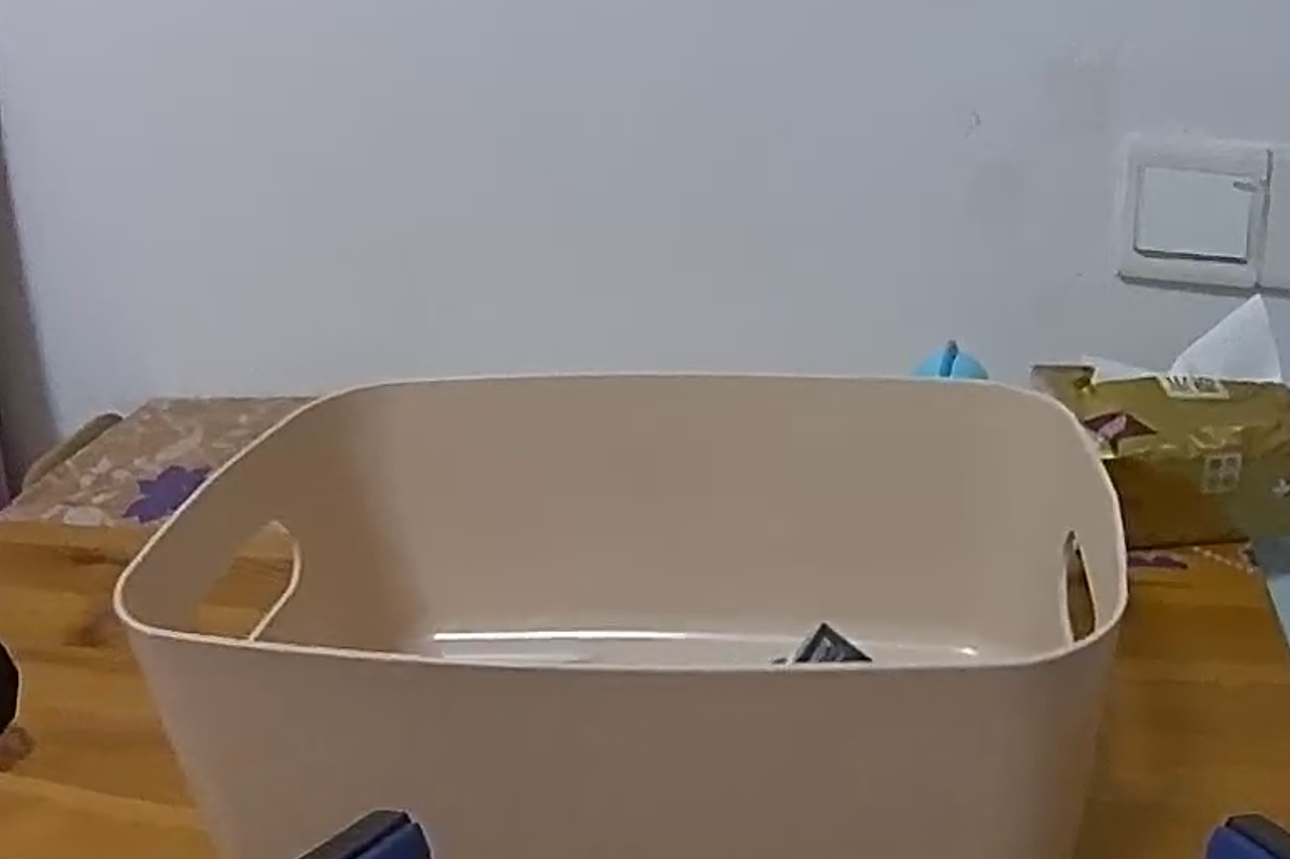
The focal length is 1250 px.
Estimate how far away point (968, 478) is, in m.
0.478
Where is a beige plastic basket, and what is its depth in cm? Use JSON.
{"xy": [543, 604], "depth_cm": 51.5}
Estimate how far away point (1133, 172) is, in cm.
68.7
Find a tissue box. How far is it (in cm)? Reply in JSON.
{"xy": [1202, 460], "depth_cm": 57.7}
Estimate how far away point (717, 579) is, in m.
0.505
